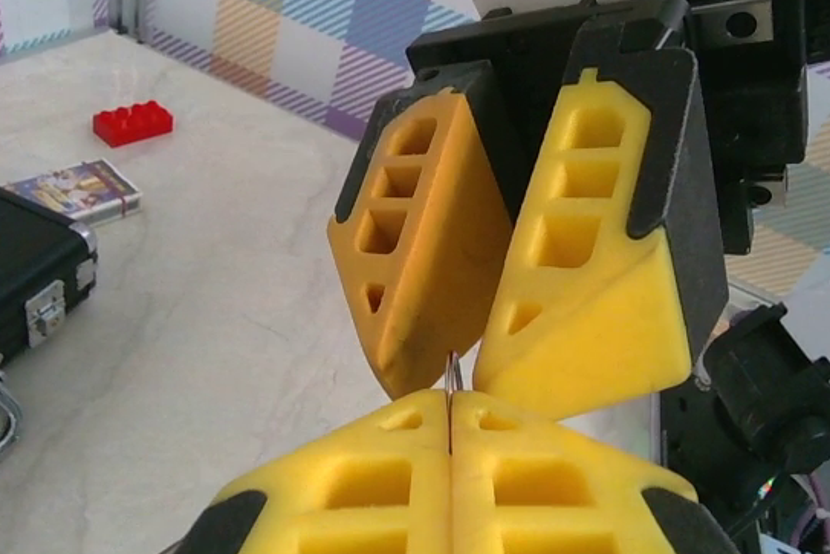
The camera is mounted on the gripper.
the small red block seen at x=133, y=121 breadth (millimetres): 36
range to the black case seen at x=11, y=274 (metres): 0.34
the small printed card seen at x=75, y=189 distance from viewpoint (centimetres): 47
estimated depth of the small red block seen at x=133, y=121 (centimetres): 57
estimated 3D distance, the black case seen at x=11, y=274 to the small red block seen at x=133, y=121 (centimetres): 26
